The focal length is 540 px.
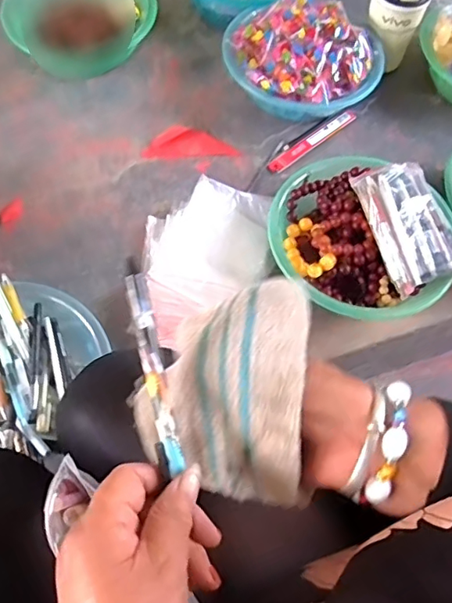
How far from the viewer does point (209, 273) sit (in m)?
0.705

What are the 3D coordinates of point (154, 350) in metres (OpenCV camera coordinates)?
(-0.039, 0.027, 0.295)

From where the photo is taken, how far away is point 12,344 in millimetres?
617

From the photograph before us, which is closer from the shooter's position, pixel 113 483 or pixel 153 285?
pixel 113 483

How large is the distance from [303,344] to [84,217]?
0.532m

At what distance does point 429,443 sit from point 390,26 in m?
0.758

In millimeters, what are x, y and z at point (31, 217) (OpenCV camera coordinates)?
(-272, -118, 756)

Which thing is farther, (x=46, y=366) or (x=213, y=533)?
(x=46, y=366)

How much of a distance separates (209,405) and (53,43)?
760mm

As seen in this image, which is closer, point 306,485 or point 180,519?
point 180,519

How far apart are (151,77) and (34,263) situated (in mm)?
391

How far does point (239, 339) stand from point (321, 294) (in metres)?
0.356

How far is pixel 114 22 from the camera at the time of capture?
877 mm

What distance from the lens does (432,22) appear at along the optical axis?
871 mm

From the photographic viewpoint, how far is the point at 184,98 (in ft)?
2.899

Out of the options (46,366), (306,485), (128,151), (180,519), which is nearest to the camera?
(180,519)

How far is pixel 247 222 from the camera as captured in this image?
75.0 centimetres

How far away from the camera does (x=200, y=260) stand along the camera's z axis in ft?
2.365

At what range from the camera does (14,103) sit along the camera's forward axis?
85.4 cm

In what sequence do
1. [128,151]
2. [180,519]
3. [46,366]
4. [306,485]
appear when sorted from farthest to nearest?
1. [128,151]
2. [46,366]
3. [306,485]
4. [180,519]

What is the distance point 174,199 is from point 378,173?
0.915ft

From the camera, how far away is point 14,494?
41.7cm

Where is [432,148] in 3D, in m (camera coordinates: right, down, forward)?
(0.327, -0.242, 0.873)
